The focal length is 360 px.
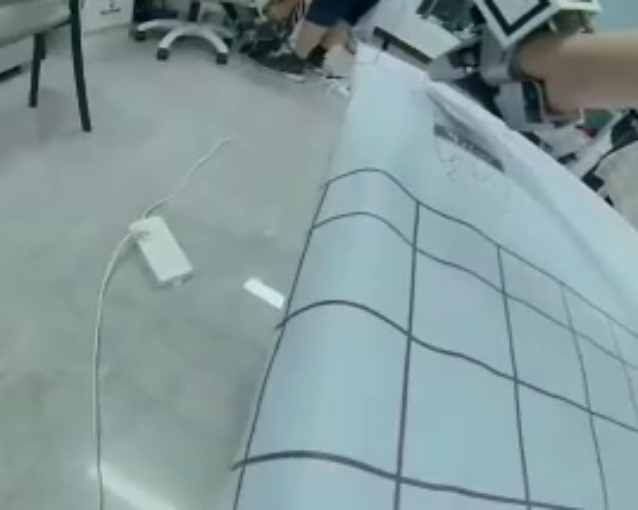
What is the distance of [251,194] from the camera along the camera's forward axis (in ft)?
4.13

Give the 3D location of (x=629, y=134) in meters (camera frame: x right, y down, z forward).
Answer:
(1.541, -0.773, 1.524)

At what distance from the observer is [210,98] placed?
1.62 metres

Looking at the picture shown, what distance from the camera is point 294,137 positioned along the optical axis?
160.7cm

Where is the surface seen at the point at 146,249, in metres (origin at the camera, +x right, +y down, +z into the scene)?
(-0.452, -0.033, 0.964)

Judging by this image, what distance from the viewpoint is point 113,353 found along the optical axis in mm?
752

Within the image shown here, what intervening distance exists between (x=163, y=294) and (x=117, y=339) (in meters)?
0.16

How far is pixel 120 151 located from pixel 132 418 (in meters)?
0.92

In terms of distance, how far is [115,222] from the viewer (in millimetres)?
1010

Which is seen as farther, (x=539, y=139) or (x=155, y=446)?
(x=539, y=139)

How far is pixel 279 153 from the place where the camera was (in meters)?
1.48

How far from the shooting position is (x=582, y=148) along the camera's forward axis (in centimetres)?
305.1

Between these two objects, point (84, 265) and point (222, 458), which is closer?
point (222, 458)

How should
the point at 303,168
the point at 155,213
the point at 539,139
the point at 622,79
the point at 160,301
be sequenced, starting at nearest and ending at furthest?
the point at 622,79 < the point at 160,301 < the point at 155,213 < the point at 303,168 < the point at 539,139

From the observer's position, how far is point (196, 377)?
76.8 centimetres

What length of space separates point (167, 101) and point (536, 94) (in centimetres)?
152.4

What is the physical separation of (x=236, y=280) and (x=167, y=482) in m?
0.54
